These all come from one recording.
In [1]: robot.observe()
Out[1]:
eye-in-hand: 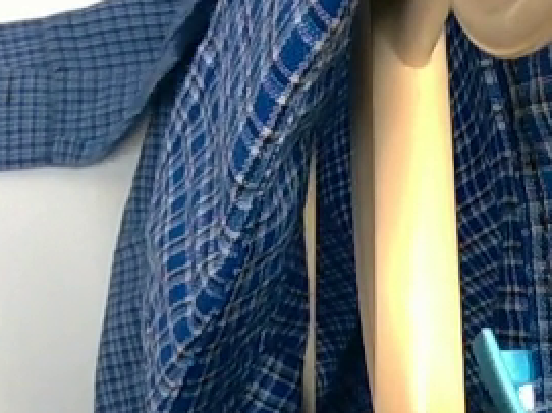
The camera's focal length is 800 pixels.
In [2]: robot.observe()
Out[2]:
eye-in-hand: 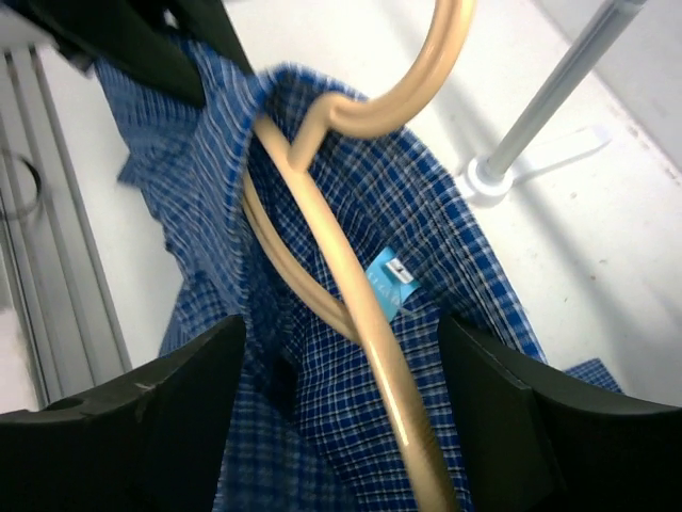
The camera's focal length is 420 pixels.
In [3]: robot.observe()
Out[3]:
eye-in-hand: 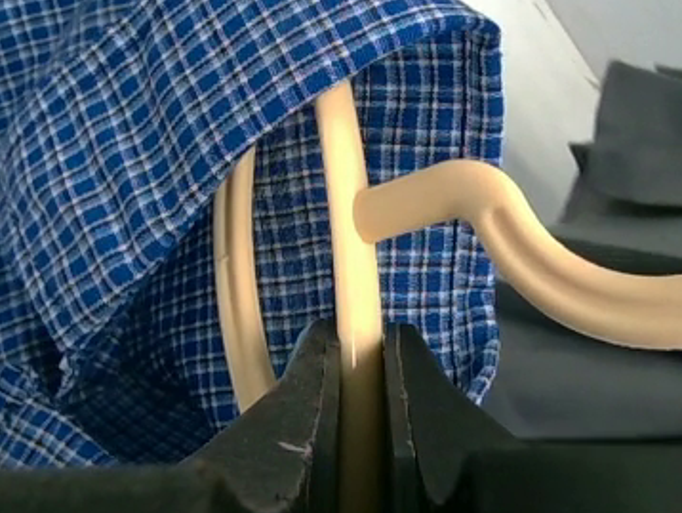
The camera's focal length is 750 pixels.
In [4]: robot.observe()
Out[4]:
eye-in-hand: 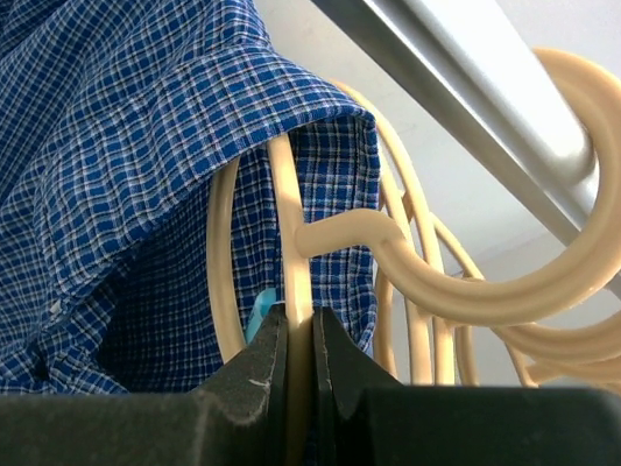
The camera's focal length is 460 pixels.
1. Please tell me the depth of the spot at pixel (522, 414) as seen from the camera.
It's about 3.2 cm away.
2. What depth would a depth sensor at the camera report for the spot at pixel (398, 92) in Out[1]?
Looks like 12.8 cm.
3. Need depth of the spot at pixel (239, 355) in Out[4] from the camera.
Depth: 9.7 cm.
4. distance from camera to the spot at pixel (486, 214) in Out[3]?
11.8 cm or so.
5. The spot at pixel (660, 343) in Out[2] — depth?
45.2 cm from the camera.
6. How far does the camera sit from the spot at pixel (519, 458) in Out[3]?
It's about 3.4 cm away.
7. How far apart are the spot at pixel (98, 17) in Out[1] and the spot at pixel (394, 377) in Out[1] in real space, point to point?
The distance is about 49.9 cm.
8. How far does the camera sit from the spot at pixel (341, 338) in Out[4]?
Roughly 10.7 cm.
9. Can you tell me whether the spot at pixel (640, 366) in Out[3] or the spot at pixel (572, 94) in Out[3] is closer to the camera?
The spot at pixel (640, 366) in Out[3] is nearer.
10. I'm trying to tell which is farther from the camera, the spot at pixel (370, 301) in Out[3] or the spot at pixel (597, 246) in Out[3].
It's the spot at pixel (597, 246) in Out[3].
